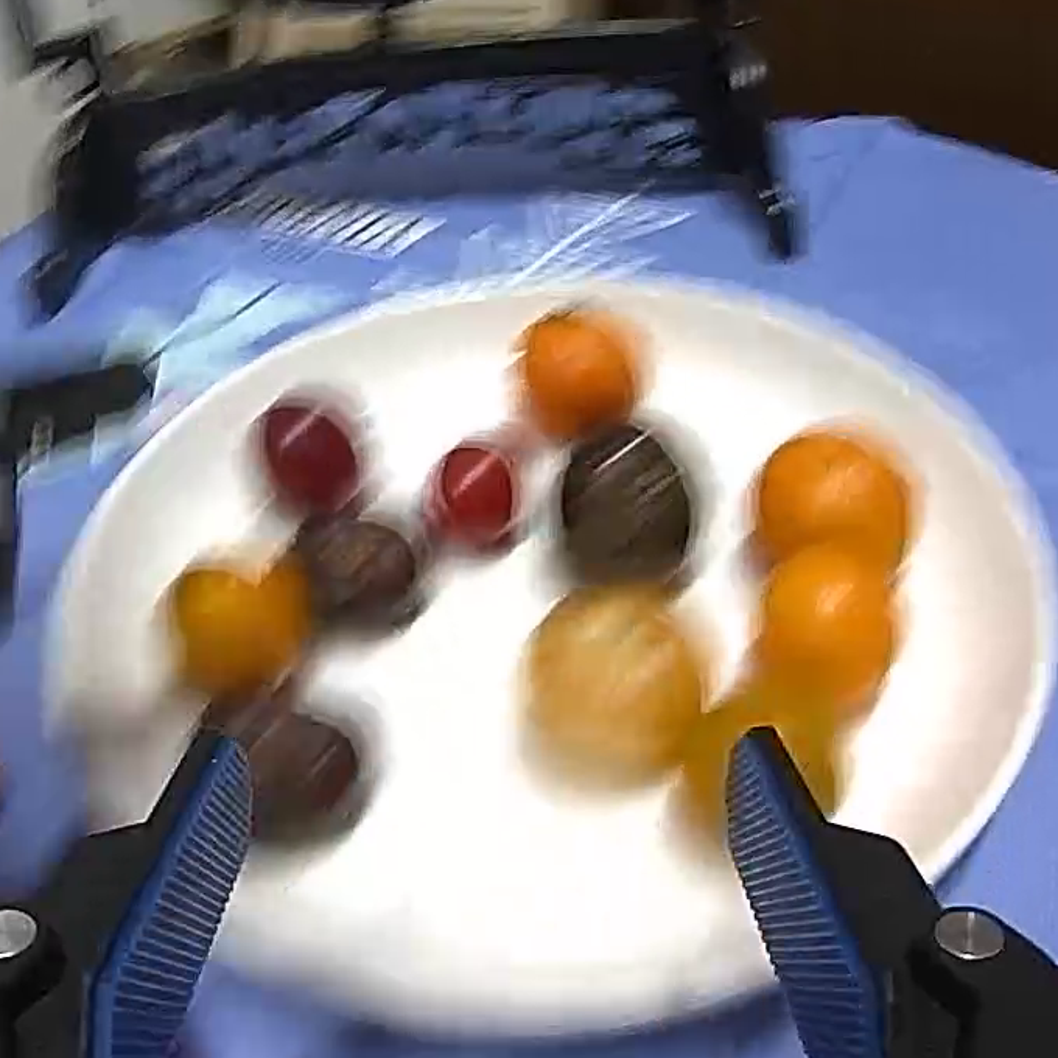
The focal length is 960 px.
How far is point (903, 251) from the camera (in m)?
0.414
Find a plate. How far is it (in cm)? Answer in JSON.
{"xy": [489, 900], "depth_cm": 19.0}
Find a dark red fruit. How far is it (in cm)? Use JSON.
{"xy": [308, 450], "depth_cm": 26.8}
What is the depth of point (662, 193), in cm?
48.8
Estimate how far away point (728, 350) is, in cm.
31.2
